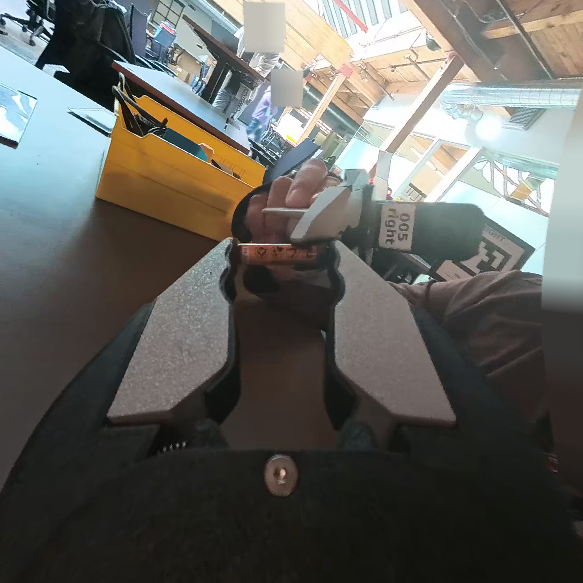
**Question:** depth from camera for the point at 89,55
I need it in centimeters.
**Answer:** about 145 centimeters

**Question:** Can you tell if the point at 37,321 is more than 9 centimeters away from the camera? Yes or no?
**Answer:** yes

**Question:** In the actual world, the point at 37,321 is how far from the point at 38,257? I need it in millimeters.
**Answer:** about 68 millimeters

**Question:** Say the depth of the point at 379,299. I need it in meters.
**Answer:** about 0.10 meters

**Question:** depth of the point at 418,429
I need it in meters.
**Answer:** about 0.06 meters

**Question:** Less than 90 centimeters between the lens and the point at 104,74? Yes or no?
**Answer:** no

